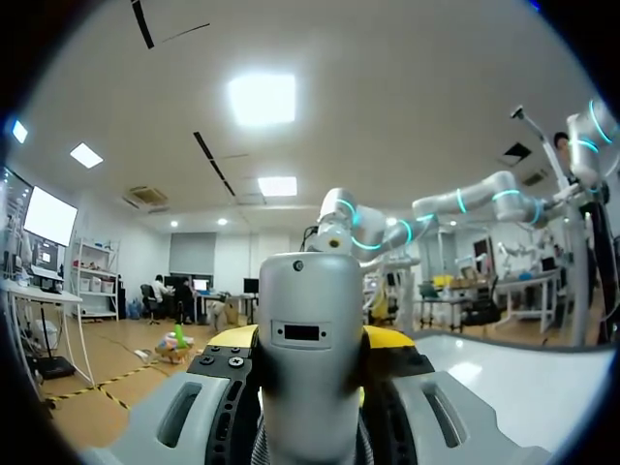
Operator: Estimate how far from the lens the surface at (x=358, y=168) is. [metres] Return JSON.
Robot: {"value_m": 2.90}
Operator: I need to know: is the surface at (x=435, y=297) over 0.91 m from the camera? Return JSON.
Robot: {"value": true}
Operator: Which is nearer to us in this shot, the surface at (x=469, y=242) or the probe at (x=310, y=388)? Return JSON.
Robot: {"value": "probe at (x=310, y=388)"}
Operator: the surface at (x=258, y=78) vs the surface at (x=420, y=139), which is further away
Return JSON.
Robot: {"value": "surface at (x=420, y=139)"}
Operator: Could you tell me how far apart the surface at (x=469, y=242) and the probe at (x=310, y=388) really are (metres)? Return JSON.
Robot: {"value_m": 6.33}
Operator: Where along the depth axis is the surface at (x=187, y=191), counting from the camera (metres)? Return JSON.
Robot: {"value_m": 3.16}
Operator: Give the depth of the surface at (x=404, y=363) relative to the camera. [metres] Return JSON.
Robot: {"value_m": 0.06}
